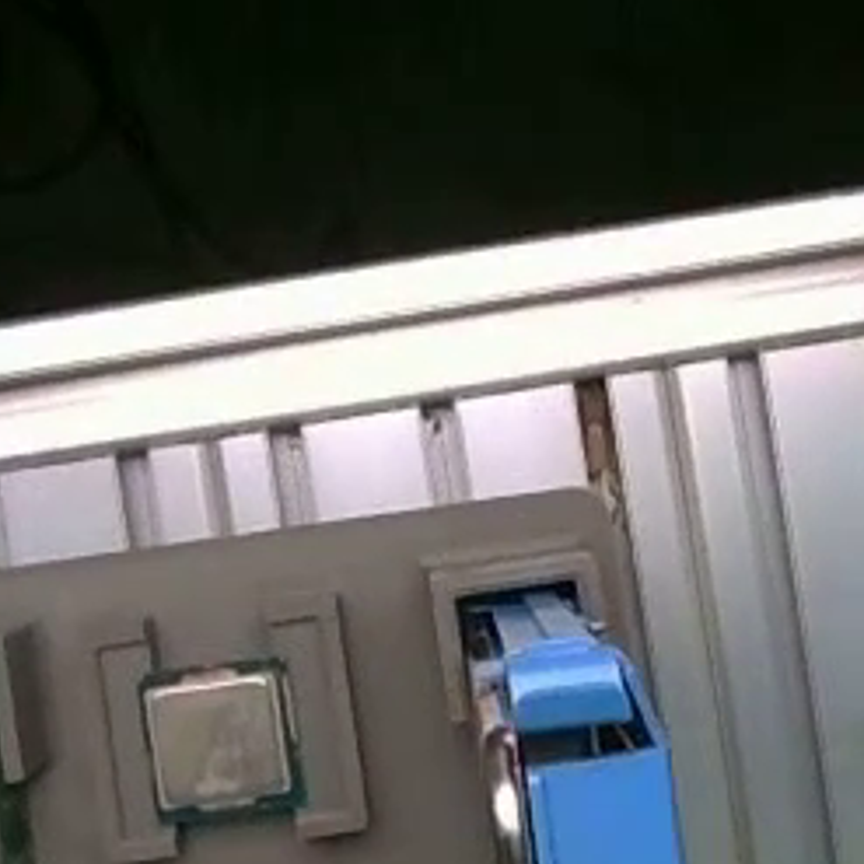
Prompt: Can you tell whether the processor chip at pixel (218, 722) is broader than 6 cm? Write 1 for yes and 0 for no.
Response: 0

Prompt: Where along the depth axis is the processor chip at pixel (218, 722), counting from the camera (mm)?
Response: 337

